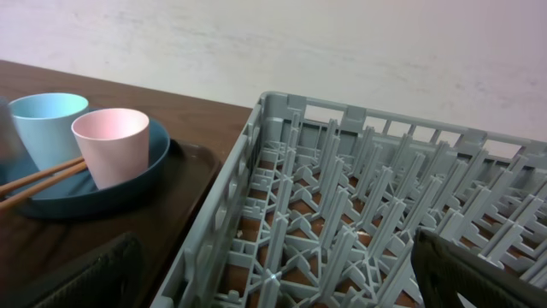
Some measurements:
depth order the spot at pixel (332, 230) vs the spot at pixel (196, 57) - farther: The spot at pixel (196, 57)
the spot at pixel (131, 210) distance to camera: 31.6 centimetres
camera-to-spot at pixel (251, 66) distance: 57.0 centimetres
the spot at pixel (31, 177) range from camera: 26.5 centimetres
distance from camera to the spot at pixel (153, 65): 60.3 centimetres
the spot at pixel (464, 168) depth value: 36.6 centimetres
